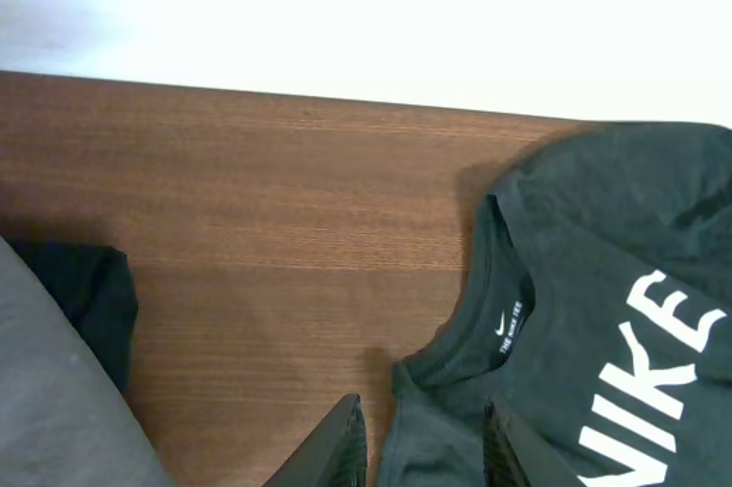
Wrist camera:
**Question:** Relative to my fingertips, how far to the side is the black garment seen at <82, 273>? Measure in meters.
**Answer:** It's 0.220 meters to the left.

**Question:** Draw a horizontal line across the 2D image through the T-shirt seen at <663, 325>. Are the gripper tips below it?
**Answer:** Yes.

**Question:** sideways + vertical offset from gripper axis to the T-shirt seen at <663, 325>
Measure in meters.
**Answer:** Move 0.210 meters to the right and 0.163 meters down.

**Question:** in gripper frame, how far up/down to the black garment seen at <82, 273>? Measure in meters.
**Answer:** Go 0.066 meters down.

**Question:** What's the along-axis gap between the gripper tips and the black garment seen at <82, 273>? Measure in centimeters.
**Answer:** Approx. 18.4 centimeters.

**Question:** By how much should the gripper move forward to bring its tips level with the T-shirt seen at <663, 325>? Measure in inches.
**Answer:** Looks like 10.5 inches.

